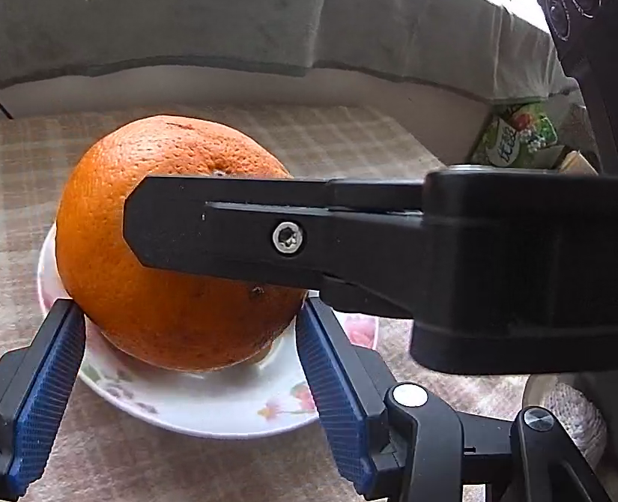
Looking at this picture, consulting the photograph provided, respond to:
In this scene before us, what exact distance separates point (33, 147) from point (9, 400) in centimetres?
28.7

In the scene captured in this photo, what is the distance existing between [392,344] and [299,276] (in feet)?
0.739

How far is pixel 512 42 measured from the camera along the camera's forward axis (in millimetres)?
680

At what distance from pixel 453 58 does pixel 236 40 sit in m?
0.369

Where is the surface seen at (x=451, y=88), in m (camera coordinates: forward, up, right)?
(0.654, 0.236, 0.229)

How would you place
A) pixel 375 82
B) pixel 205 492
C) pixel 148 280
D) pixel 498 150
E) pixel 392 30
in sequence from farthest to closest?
pixel 498 150 → pixel 375 82 → pixel 392 30 → pixel 205 492 → pixel 148 280

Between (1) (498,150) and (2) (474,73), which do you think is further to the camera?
(1) (498,150)

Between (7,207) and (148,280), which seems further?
(7,207)

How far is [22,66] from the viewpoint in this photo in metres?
0.299

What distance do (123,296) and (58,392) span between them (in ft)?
0.090

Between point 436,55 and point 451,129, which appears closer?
point 436,55

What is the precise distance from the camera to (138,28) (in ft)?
1.113

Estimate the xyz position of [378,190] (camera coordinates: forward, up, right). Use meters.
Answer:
(0.067, 0.009, 0.010)

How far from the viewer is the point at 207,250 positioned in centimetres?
7.8

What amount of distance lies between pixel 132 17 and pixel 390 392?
366 millimetres

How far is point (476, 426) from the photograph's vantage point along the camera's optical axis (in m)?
0.083

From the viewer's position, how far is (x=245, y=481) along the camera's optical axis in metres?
0.189

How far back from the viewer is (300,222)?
0.229ft

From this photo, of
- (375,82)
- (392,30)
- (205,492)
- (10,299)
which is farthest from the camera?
(375,82)

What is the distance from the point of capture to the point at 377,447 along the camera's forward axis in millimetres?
79

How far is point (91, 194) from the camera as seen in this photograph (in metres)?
0.100

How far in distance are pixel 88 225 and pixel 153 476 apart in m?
0.129

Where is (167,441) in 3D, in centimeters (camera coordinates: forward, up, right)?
(18.8, -8.7, -5.8)
